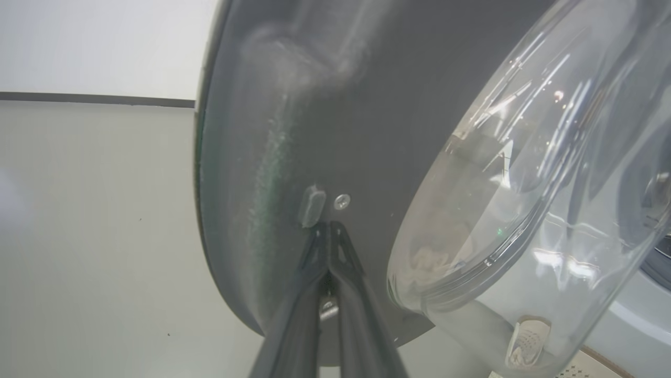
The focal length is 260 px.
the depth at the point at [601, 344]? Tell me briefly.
In this image, the depth of the point at [601, 344] is roughly 0.426 m.
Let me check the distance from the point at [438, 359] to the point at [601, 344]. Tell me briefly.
Taking depth into account, the point at [438, 359] and the point at [601, 344] are 0.284 m apart.
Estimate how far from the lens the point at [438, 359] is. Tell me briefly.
The point at [438, 359] has a depth from the camera of 0.505 m.
